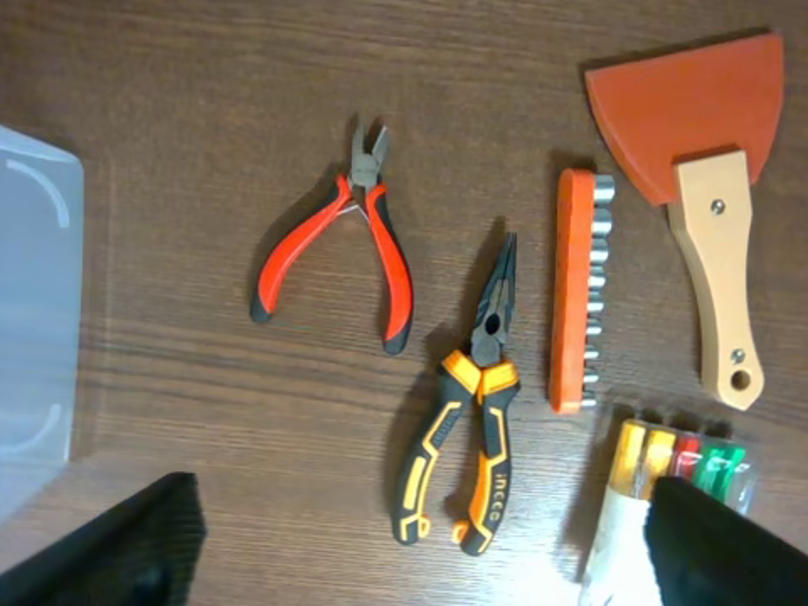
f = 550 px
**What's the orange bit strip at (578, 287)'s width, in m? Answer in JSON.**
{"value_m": 0.025}

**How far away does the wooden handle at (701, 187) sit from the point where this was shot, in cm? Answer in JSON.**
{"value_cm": 26.3}

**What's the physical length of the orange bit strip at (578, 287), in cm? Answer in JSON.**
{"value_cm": 12.0}

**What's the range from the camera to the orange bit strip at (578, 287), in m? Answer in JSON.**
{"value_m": 0.266}

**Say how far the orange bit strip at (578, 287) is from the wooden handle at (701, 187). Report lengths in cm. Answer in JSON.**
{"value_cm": 7.6}

